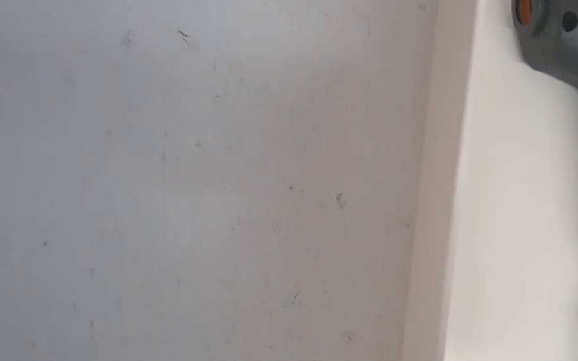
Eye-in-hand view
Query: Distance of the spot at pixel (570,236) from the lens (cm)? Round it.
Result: Looks like 15 centimeters.
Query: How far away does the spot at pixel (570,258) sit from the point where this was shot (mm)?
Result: I'd estimate 147 millimeters.
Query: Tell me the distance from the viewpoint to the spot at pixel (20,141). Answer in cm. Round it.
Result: That's 17 centimeters.
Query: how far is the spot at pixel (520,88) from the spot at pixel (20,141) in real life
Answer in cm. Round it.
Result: Best guess: 18 centimeters.
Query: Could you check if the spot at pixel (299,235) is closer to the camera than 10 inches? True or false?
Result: true
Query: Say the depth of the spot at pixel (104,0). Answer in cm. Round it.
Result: Roughly 18 centimeters.
